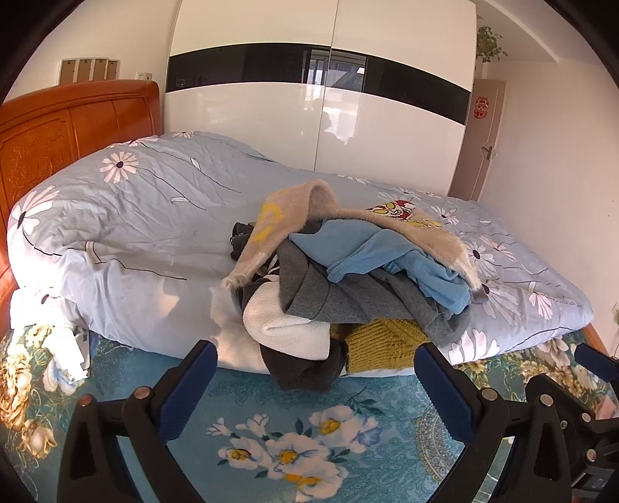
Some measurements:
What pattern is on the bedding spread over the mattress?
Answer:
It has large pale daisy-like flowers with dark thin stems on a light grey-blue background.
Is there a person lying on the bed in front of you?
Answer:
No, nobody is there.
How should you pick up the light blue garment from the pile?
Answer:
Pinch a loose fold of it and lift slowly so the clothes around it aren't dragged along.
Compared with the light blue flowered quilt at (163, 217), is the light blue garment at (387, 252) farther from the camera? Reply YES or NO.
Answer:
NO.
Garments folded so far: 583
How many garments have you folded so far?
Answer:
I have folded 583 garments so far.
Say which is nearer to the lens: the white wardrobe at (321, 97) or the spot at pixel (478, 184).
Answer:
The white wardrobe at (321, 97).
Depth reading at the point at (286, 329)? (in inches)
Answer:
11.0 inches.
